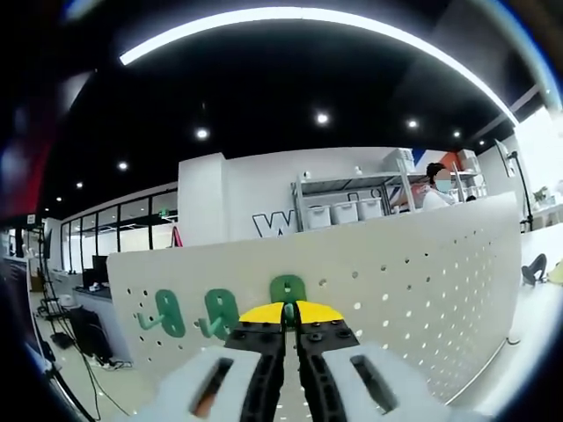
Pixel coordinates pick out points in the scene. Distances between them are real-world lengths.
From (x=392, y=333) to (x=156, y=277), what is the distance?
213 mm

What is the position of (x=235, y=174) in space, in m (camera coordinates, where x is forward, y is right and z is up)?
(2.698, -0.772, 0.615)

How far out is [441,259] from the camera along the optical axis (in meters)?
0.132

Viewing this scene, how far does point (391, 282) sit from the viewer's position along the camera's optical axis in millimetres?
129

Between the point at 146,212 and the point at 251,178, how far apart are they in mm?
2383

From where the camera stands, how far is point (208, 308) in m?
0.122

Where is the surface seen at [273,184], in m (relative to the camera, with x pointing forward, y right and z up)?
(2.679, -0.192, 0.451)

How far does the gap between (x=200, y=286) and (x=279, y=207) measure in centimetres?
249.5

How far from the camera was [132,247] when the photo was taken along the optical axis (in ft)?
9.221

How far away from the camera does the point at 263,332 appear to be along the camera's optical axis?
0.072 meters

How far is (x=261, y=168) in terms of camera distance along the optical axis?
107.19 inches

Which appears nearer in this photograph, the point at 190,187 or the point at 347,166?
the point at 190,187

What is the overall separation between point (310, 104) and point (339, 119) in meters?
0.561

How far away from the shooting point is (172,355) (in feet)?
0.366

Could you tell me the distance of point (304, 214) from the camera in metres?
1.958

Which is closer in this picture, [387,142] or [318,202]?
[318,202]

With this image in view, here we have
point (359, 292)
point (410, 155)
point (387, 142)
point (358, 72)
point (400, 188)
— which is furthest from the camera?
point (387, 142)
